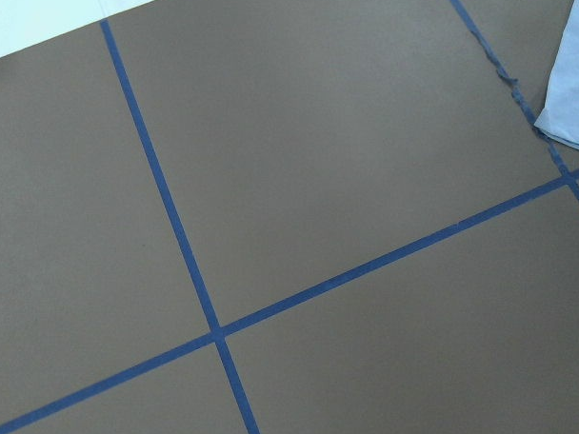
Query: If I'm looking through this camera, how far away is the spot at pixel (533,43)? (Unit: inches)
Result: approx. 20.6 inches
Query: Say the depth of the spot at pixel (378,69). (Unit: inches)
Result: approx. 20.3 inches
Query: What depth does the camera see the spot at pixel (307,251) at? (Unit: inches)
Result: approx. 18.0 inches
Query: The spot at pixel (366,162) — depth? (Unit: inches)
Result: approx. 19.0 inches
Query: what depth is the spot at pixel (44,283) at
(Unit: inches)
Result: approx. 17.8 inches
Query: What's the camera depth reading for the spot at pixel (452,324)? (Unit: inches)
Result: approx. 17.1 inches
Query: Let me know the depth of the spot at pixel (455,173). (Unit: inches)
Result: approx. 18.8 inches
